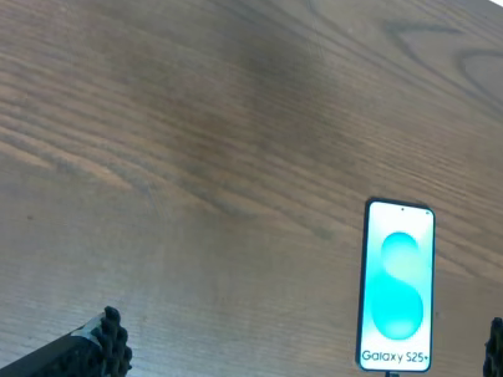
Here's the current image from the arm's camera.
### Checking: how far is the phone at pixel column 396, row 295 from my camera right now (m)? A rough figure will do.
0.38 m from the camera.

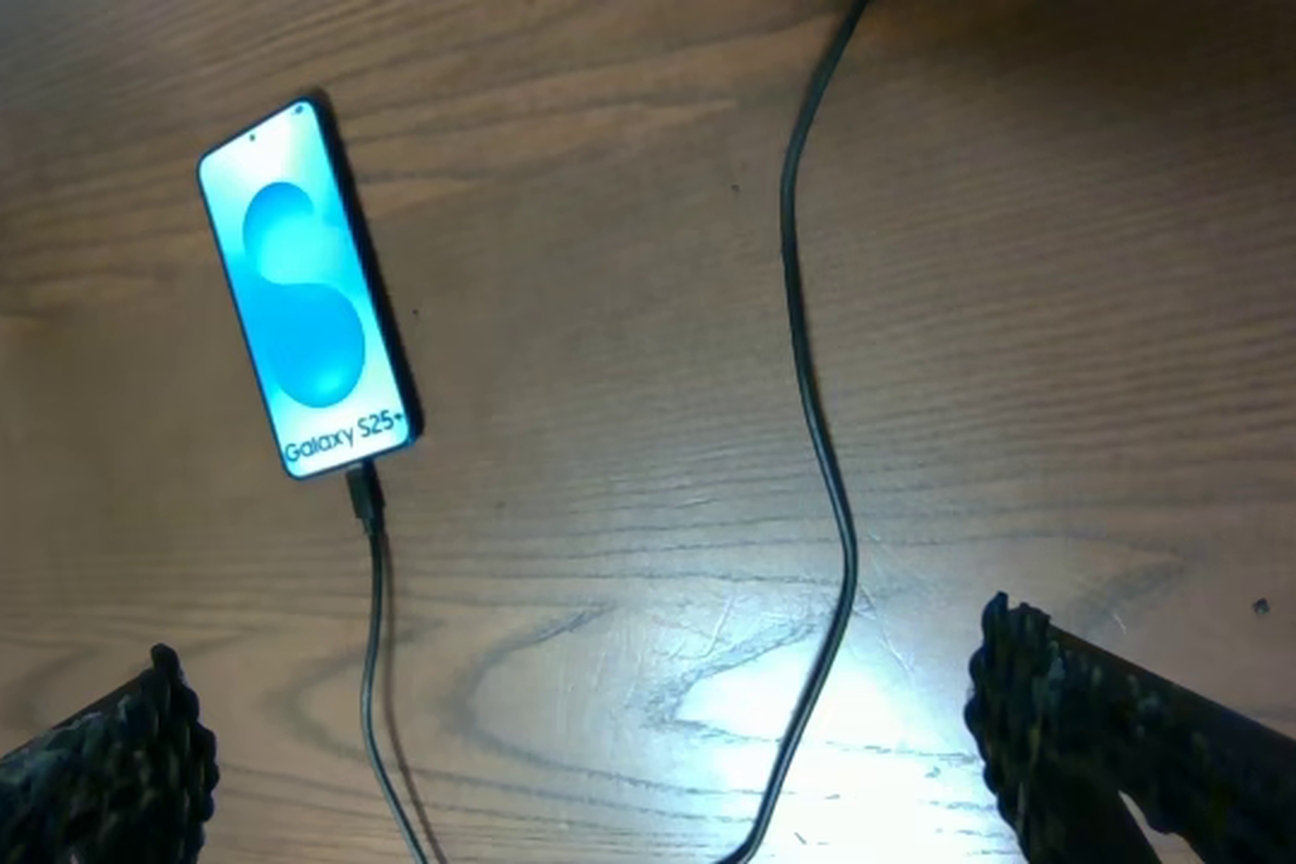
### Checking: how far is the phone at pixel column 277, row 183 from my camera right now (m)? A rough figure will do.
0.34 m from the camera.

